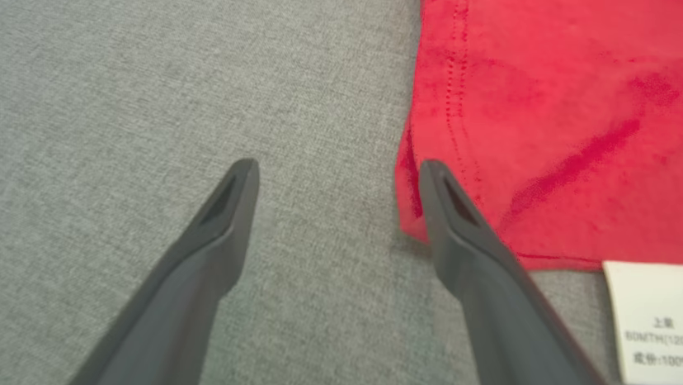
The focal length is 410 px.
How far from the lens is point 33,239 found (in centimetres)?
12.0

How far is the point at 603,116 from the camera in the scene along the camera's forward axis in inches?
5.42

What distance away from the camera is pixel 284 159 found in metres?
0.135

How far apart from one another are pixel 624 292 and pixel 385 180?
2.89 inches

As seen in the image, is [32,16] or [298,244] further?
[32,16]

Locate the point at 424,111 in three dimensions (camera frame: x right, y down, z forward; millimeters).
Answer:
(28, -28, 138)

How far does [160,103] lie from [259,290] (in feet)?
0.261

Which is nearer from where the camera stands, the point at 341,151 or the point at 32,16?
the point at 341,151

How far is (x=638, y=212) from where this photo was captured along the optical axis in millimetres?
125

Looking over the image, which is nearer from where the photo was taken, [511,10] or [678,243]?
[678,243]

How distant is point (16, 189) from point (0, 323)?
4.3cm

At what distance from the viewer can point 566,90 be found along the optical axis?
0.146 metres

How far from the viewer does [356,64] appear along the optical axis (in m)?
0.156

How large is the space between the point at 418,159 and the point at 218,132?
7.0 cm

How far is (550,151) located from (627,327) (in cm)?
5.3

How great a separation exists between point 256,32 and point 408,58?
0.065m

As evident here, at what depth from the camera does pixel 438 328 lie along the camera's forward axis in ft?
0.375

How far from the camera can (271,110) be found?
0.144 m

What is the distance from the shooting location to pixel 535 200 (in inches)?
4.98

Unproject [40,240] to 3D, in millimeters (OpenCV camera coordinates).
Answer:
(-93, 15, 120)

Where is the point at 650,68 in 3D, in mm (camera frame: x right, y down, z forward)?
(114, -45, 145)
